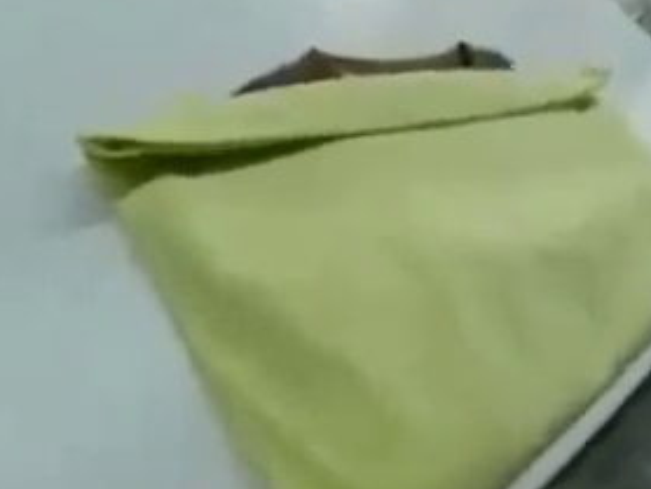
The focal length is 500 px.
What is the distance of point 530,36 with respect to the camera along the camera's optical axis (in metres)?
0.40

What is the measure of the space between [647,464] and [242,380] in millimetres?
184

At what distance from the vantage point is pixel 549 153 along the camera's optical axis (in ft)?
0.88

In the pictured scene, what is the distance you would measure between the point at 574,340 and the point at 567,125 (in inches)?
7.23

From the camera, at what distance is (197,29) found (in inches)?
9.92

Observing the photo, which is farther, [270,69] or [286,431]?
[270,69]

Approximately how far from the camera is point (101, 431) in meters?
0.12

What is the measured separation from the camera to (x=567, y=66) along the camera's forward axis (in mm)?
393

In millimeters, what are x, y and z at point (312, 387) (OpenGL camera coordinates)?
(-4, -41, -140)

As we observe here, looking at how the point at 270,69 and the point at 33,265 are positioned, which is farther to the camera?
the point at 270,69

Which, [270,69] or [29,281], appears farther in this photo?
[270,69]

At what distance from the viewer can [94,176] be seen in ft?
0.57

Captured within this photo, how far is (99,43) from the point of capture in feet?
0.74

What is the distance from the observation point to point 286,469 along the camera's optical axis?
129 millimetres

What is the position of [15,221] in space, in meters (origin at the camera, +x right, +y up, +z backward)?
(-0.111, 0.014, -0.155)

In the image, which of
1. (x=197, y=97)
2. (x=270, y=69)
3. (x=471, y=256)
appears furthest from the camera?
(x=270, y=69)

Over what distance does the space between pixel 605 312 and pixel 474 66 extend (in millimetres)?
183

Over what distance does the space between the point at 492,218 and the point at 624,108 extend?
0.971ft

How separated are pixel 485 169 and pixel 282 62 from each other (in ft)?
0.38

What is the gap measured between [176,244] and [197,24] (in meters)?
0.16

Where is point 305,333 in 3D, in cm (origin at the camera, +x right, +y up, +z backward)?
(-0.6, -2.7, -14.9)

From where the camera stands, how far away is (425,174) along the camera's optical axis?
21.7 cm

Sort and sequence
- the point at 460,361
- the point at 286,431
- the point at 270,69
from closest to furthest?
the point at 286,431 → the point at 460,361 → the point at 270,69
